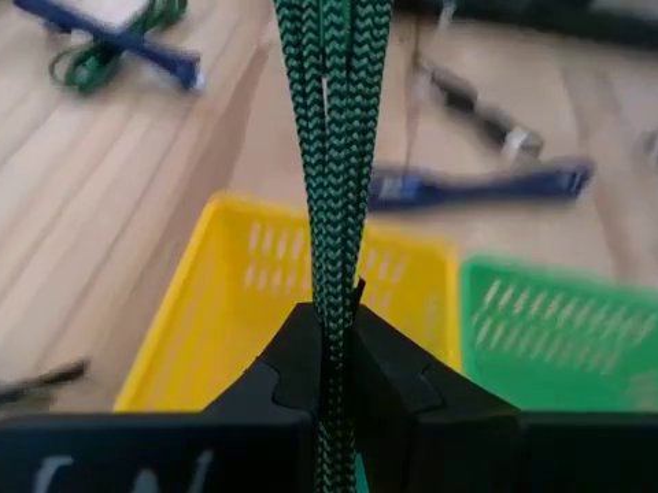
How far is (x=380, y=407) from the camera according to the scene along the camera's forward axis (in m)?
0.074

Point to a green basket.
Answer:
[579, 344]

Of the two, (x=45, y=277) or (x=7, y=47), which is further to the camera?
(x=7, y=47)

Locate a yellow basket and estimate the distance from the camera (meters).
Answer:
(265, 293), 0.220 meters

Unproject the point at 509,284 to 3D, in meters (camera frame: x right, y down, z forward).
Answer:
(0.079, 0.017, 0.202)

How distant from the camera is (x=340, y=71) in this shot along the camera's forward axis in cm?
8.2

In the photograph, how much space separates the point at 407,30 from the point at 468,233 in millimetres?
264

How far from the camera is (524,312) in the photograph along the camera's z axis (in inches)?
8.34

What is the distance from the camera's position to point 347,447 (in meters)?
0.095

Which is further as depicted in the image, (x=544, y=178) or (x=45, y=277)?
(x=544, y=178)

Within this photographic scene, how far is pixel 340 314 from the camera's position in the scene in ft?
0.302

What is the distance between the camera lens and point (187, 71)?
327mm

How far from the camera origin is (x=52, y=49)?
350 millimetres

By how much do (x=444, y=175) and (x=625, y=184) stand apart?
0.140 m

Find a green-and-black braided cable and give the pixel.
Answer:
[325, 180]

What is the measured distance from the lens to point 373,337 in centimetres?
8.6

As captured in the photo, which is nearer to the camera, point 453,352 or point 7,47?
point 453,352

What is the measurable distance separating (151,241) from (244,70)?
0.191m

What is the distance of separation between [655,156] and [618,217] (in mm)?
92

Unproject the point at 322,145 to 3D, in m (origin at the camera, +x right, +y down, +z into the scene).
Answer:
(-0.001, -0.020, 0.087)
